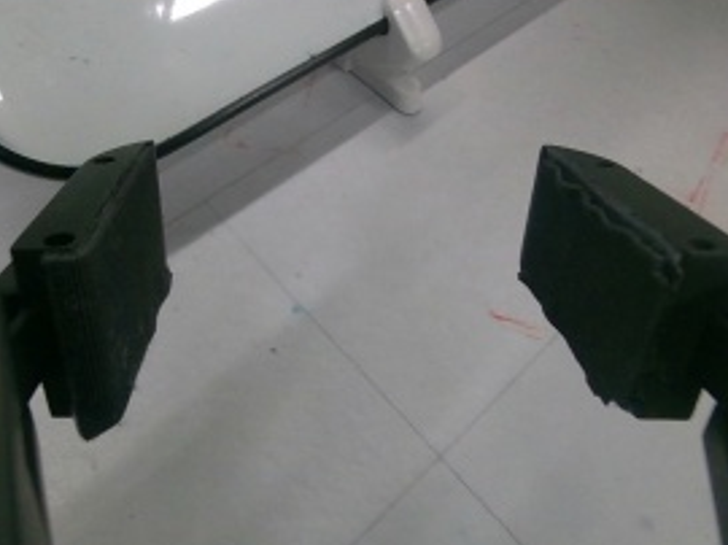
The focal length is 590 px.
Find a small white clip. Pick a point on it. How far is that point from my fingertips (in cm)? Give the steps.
Where the fingertips would meet: pixel (336, 215), depth: about 10.8 cm
Small white clip: pixel (384, 63), depth: about 18.1 cm
Forward = object depth - fingertip depth = 18.1 - 10.8 = 7.3 cm
Right of the fingertips: about 1.8 cm
Down from the fingertips: about -5.0 cm
Distance = sqrt(forward^2 + right^2 + down^2) = sqrt(7.3^2 + 1.8^2 + (-5.0)^2) = 9.0 cm
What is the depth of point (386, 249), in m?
0.164
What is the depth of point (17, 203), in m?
0.164
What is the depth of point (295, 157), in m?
0.180
